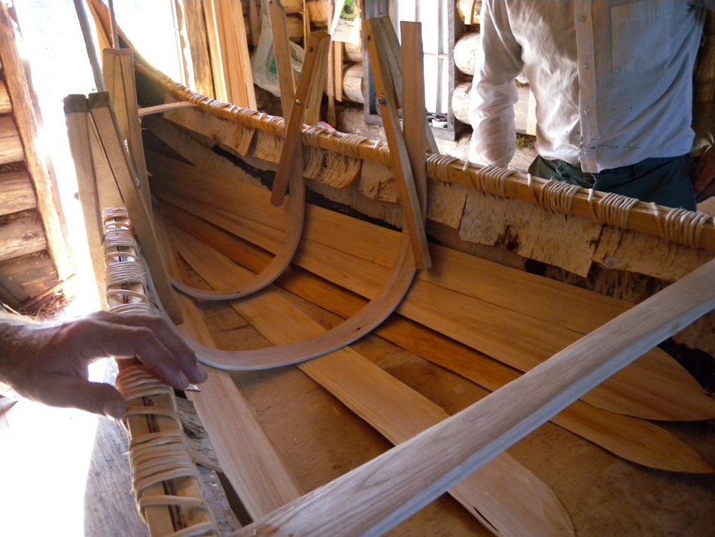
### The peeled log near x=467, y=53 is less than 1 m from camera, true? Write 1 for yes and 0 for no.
0

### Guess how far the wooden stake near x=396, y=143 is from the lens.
1.40 m.

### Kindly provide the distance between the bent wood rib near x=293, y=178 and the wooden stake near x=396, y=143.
0.39 m.

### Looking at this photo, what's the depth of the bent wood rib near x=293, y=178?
1.72 m.

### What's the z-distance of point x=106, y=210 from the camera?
1.30 m.

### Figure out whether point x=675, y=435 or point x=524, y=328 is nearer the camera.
Point x=675, y=435.

